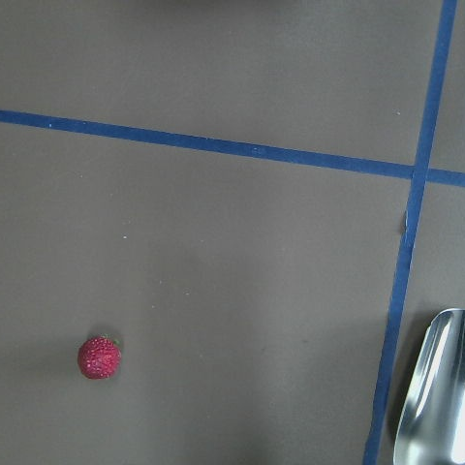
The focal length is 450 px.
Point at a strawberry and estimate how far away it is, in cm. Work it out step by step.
Location: (98, 354)
Endpoints: (77, 357), (120, 357)
Size in pixels = 120 - 77 = 43 px
Actual size: about 3.1 cm
Distance = focal length * actual size / size in pixels = 450 * 3.1 / 43 = 32.4 cm
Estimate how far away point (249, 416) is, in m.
0.347
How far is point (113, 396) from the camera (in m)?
0.358
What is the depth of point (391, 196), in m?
0.330
